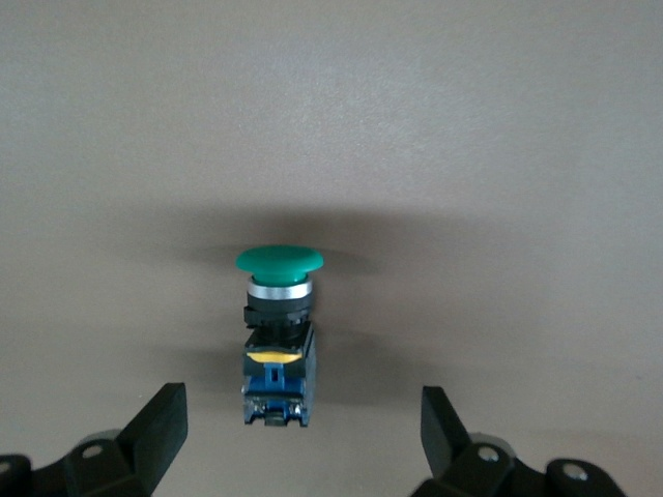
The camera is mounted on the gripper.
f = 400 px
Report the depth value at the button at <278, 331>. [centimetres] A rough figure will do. Approx. 18 cm
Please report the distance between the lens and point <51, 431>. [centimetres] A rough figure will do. Approx. 22 cm
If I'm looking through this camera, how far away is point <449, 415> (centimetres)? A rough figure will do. Approx. 12 cm
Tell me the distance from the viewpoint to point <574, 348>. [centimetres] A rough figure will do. Approx. 21 cm
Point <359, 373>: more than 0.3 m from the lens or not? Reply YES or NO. NO
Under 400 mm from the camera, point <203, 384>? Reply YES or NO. YES
